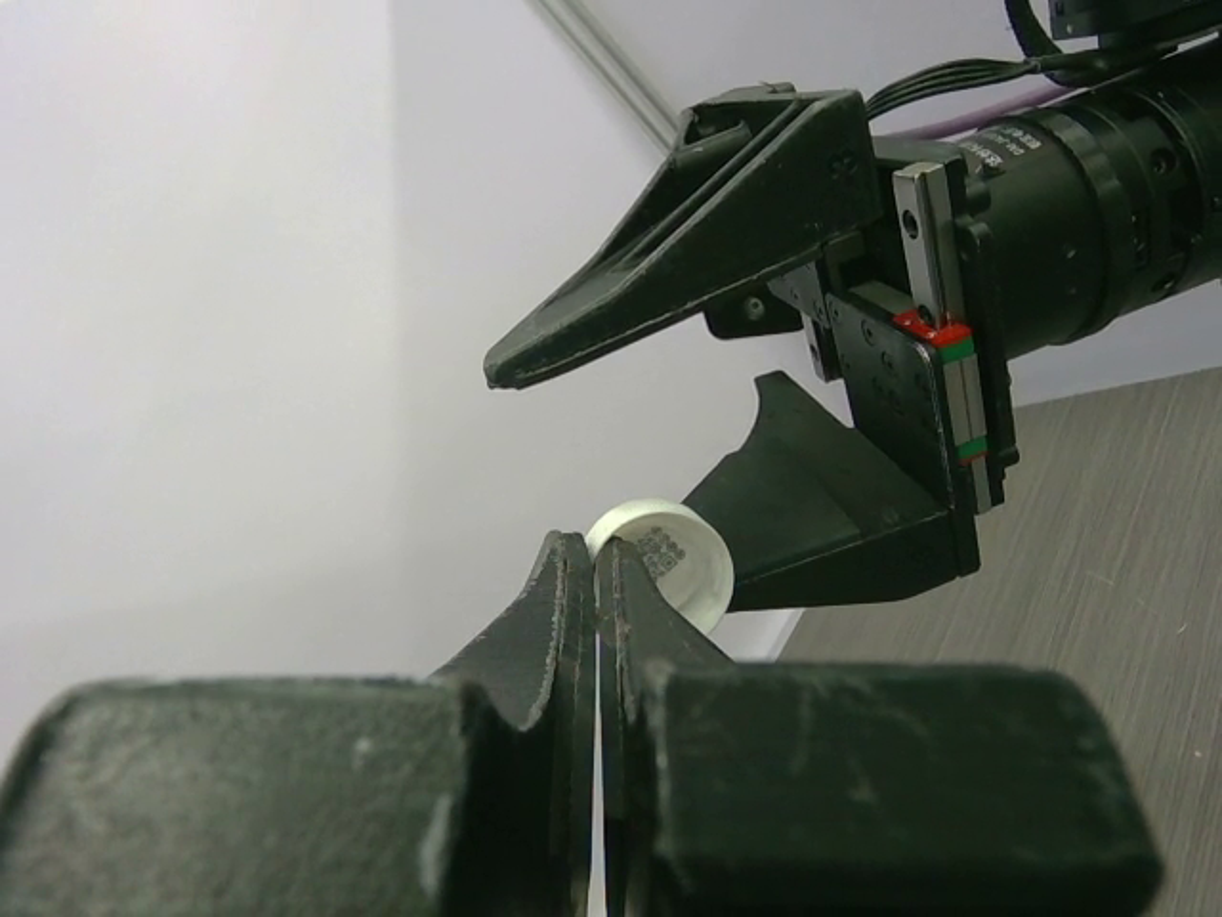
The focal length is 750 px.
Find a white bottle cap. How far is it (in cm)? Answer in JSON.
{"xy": [690, 562], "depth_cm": 15.6}
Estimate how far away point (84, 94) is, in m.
0.60
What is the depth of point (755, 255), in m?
0.14
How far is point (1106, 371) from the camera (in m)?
0.75
